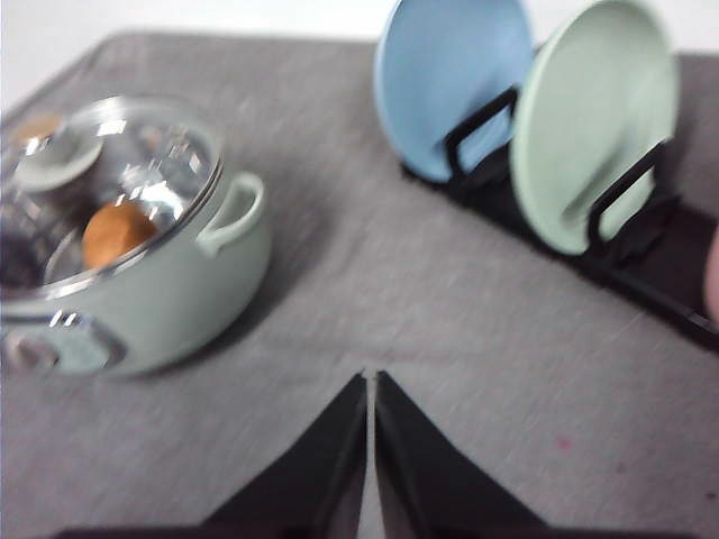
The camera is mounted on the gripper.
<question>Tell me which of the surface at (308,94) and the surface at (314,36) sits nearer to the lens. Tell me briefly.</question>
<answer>The surface at (308,94), I think.</answer>
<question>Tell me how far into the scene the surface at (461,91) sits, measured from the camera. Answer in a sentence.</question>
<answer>It's about 51.4 cm away.</answer>
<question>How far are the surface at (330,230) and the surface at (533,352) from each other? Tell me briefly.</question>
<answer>23.8 cm</answer>
